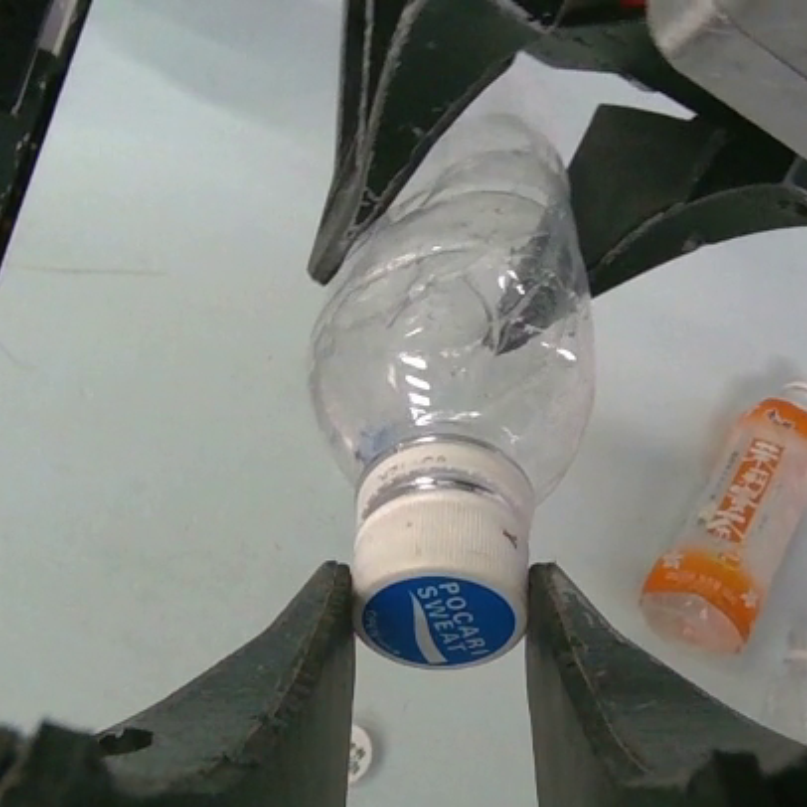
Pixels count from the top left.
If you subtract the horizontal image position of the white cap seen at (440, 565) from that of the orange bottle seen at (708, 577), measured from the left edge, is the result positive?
Yes
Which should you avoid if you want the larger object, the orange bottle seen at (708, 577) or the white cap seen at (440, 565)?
The white cap
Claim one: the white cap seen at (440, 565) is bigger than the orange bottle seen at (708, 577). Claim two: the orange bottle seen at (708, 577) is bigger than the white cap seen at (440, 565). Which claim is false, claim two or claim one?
Claim one
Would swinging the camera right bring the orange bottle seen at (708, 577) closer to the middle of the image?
Yes
